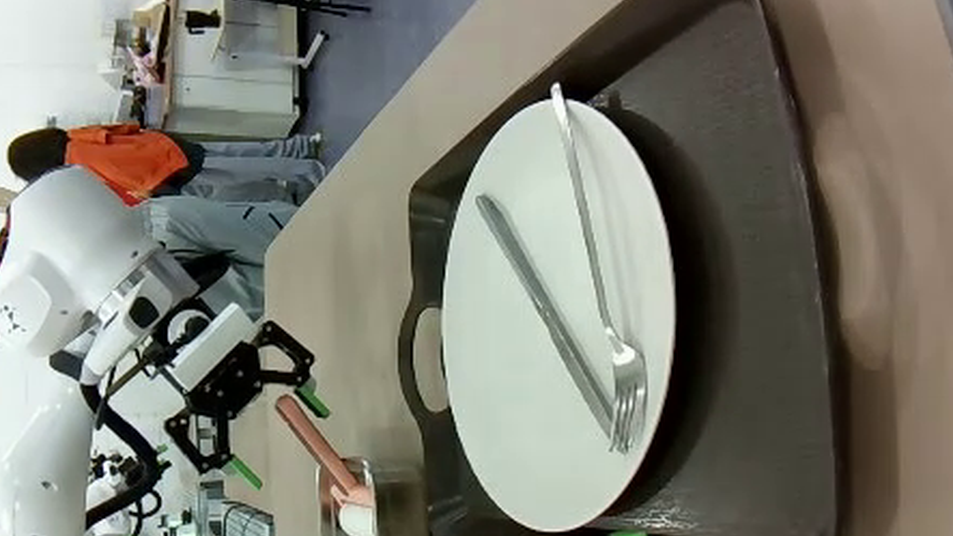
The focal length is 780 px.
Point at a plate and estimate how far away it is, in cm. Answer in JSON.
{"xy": [528, 379], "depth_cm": 49.4}
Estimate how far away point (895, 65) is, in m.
0.25
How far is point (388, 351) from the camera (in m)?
0.77
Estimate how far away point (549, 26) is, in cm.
48.7
